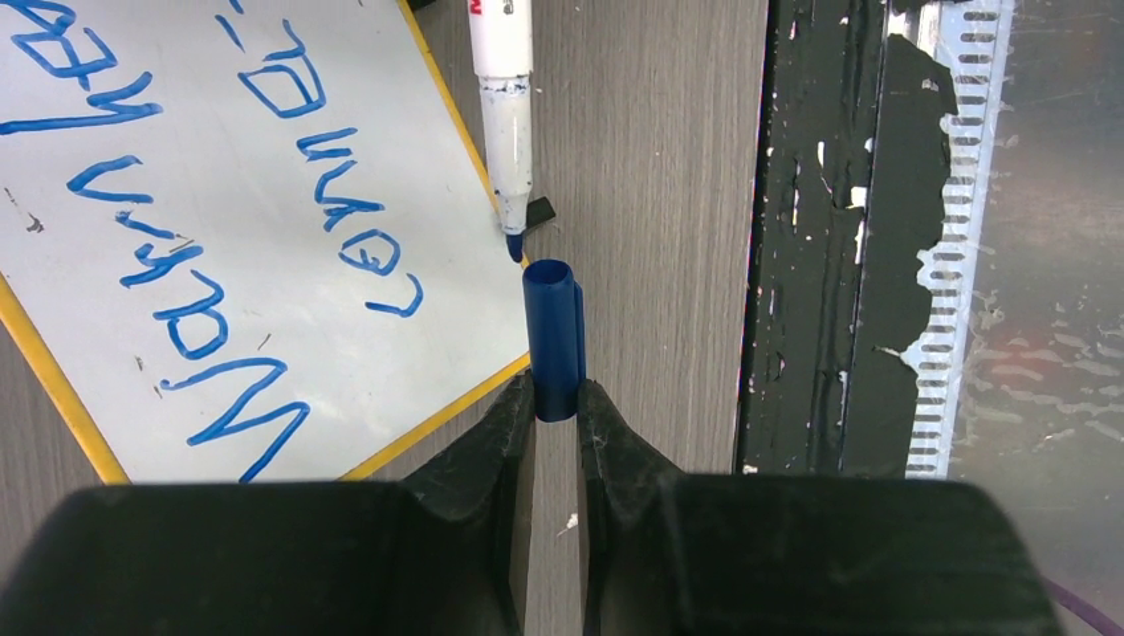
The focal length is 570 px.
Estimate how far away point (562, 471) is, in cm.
36.9
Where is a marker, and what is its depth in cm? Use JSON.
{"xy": [501, 85], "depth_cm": 9.3}
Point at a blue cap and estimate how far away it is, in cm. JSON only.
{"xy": [552, 292], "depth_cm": 12.1}
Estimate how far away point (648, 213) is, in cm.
34.0
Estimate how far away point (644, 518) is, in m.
0.042
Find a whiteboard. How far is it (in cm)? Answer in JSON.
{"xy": [259, 270], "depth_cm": 22.6}
